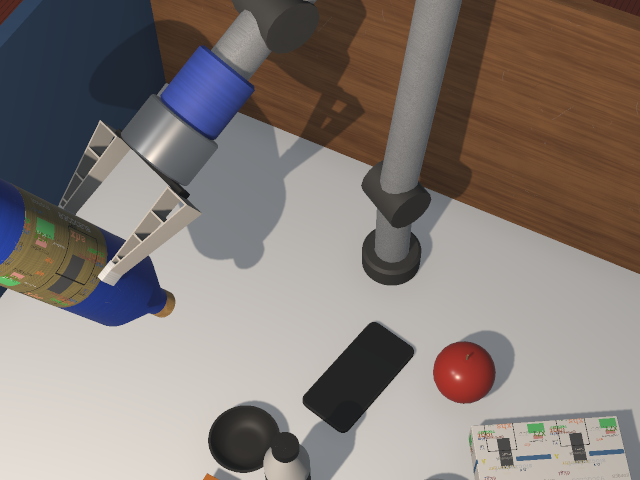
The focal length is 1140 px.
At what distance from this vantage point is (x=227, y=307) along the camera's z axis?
1.48 m

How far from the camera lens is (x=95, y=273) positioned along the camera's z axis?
1.07 metres

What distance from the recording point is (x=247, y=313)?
1473mm

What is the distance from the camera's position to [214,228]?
1.55 meters

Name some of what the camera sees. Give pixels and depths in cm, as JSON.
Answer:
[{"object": "bottle", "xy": [71, 263], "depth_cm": 104.4}]

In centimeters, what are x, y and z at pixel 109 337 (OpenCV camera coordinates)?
(-27.0, 12.5, 145.6)

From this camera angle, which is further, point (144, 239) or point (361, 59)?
point (361, 59)

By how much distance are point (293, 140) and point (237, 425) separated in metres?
0.45

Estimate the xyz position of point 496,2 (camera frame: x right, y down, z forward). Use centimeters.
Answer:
(19.3, -26.0, 124.2)

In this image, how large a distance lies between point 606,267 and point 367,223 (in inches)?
12.71

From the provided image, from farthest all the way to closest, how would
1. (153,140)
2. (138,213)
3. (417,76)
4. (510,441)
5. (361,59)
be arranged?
(138,213) → (361,59) → (510,441) → (417,76) → (153,140)

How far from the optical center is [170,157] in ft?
3.47

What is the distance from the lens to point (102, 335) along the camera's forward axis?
4.783 feet

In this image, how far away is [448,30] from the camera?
114.2 centimetres

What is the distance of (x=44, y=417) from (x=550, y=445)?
0.61 meters

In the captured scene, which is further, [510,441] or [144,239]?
[510,441]

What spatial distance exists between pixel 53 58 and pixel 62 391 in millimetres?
411

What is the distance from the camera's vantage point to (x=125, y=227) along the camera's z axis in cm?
154.8
